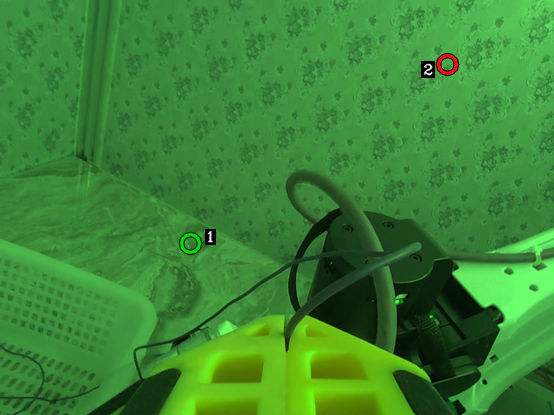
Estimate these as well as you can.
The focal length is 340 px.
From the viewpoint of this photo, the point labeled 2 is 543mm away.
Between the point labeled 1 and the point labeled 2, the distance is 544mm.
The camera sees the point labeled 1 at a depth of 652mm.
